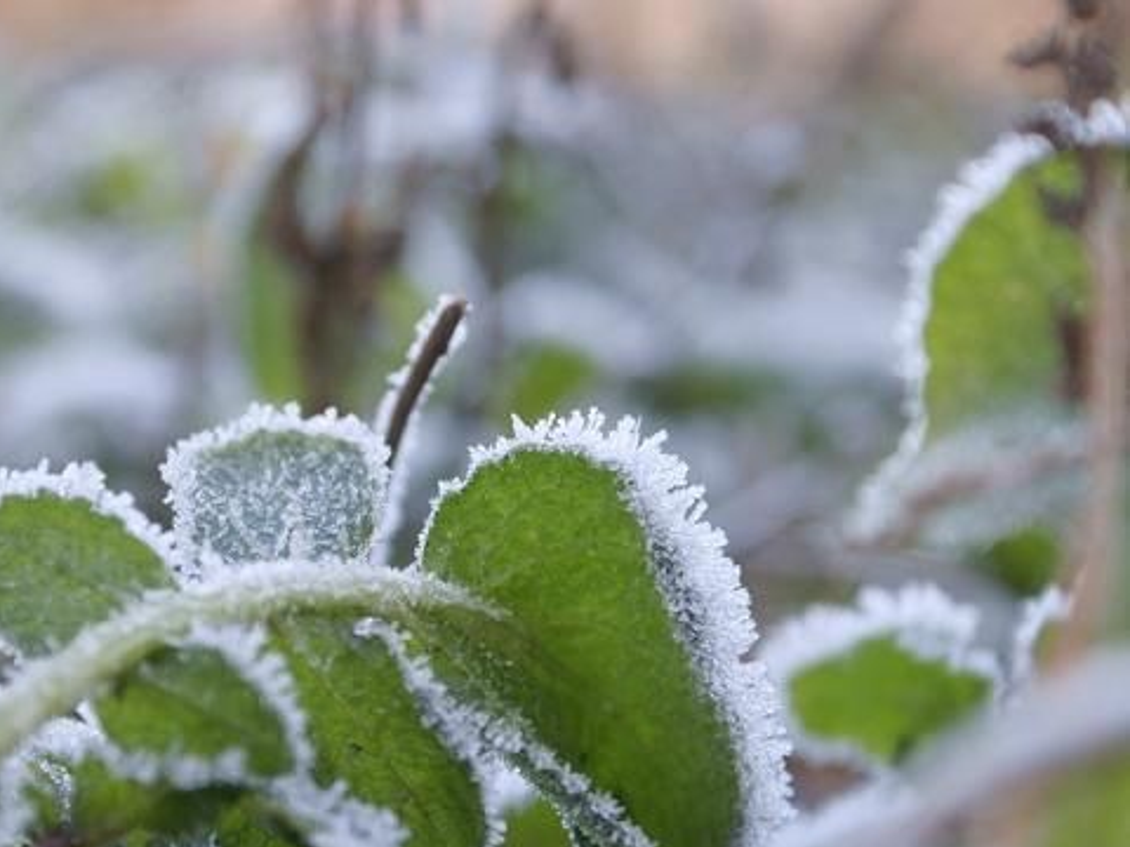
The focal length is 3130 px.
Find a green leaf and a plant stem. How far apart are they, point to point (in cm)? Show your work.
Green leaf: pixel (608, 648), depth ≈ 14.7 cm
Plant stem: pixel (1100, 403), depth ≈ 18.5 cm
Difference in the image plane ≈ 3.5 cm
Depth difference = 18.5 - 14.7 = 3.8 cm
Total distance = √(difference in the image plane² + depth difference²) = √(3.5² + 3.8²) = 5.2 cm
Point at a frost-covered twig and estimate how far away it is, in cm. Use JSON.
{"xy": [422, 370], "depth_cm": 16.4}
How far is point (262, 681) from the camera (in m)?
0.139
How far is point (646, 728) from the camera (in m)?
0.146
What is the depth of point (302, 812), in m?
0.139
